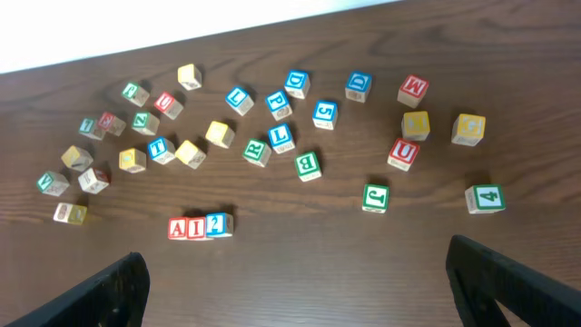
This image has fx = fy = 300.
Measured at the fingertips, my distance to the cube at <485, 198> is 13.6 inches.
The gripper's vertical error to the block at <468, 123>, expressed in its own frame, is 1.6 inches down.
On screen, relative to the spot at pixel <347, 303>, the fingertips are higher.
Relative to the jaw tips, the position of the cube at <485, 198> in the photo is higher.
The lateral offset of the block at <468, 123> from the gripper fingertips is 9.1 inches right.
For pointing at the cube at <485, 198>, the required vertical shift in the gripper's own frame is down.
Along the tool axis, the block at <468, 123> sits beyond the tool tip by 11.6 inches.
